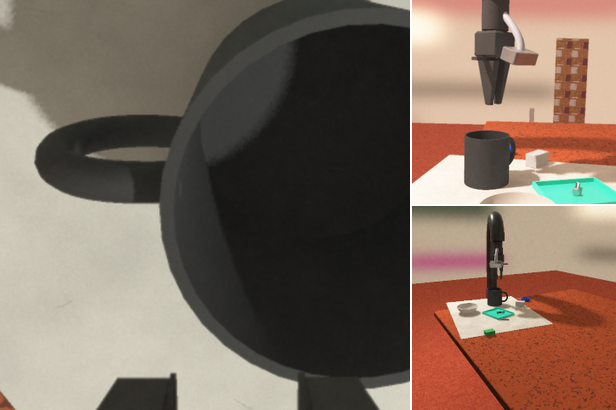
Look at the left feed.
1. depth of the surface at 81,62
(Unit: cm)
The camera is 22.2 cm from the surface at 81,62.
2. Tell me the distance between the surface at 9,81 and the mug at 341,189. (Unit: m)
Approximately 0.117 m.
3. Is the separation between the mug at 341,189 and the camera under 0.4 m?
Yes
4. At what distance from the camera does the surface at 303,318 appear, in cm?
17.7 cm, roughly.
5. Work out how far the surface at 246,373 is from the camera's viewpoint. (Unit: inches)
Looks like 10.1 in.
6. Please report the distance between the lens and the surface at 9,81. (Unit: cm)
Its depth is about 22.5 cm.
